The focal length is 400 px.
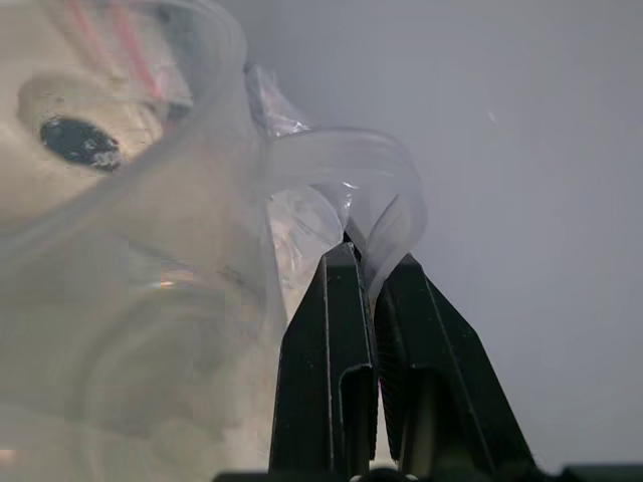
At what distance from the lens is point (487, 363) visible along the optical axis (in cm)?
6.2

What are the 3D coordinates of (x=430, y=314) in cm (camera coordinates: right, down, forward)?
(1.9, 1.2, 6.7)

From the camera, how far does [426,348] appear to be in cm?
6.2

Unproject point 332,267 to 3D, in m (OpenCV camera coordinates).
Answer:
(0.003, 0.005, 0.077)

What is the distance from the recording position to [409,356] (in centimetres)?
6.1

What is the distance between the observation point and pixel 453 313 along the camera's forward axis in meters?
0.067

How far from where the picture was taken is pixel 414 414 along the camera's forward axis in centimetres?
6.4

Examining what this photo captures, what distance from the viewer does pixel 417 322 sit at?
66mm

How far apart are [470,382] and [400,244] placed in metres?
0.027

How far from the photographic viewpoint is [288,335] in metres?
0.067

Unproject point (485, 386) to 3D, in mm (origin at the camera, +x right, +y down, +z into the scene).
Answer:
(25, 22, 59)

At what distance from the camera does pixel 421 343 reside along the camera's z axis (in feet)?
0.206

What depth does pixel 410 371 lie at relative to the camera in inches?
2.39
